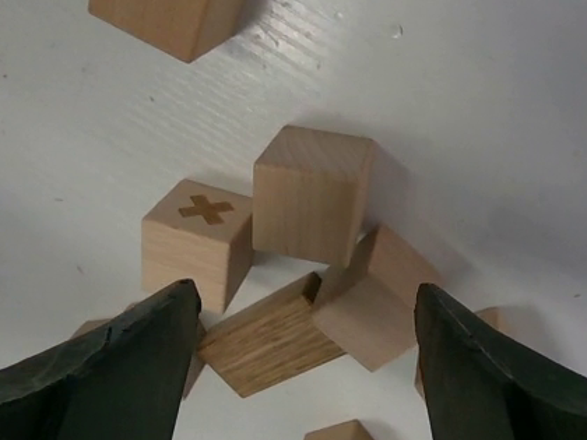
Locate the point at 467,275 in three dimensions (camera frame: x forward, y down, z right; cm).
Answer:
(18.5, 1.9, 6.0)

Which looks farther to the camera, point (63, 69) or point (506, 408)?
point (63, 69)

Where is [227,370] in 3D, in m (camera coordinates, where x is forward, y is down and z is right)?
(0.222, 0.061, -0.026)

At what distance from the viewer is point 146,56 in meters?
0.179

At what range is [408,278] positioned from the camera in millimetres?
172

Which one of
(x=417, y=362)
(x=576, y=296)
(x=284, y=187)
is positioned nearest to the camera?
(x=284, y=187)

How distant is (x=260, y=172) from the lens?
15.3cm

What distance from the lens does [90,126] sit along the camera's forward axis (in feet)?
0.651

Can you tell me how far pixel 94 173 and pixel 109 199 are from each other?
1.1 cm

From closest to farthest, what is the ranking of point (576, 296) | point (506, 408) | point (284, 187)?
point (506, 408)
point (284, 187)
point (576, 296)

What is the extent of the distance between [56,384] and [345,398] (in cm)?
17.0

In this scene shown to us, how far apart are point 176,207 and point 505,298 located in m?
0.115

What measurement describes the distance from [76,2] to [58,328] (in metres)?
0.153

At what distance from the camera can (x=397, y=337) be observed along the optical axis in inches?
6.71

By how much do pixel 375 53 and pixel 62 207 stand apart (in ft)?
0.454

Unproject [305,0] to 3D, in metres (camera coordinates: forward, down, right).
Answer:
(0.156, -0.062, 0.003)

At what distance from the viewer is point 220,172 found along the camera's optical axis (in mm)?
193

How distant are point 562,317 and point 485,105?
0.081 meters

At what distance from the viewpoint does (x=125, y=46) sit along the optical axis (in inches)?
7.05

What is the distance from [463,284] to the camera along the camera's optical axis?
18.8 cm

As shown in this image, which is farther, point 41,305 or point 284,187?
point 41,305

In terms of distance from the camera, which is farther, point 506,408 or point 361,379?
point 361,379

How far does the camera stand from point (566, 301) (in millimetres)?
180
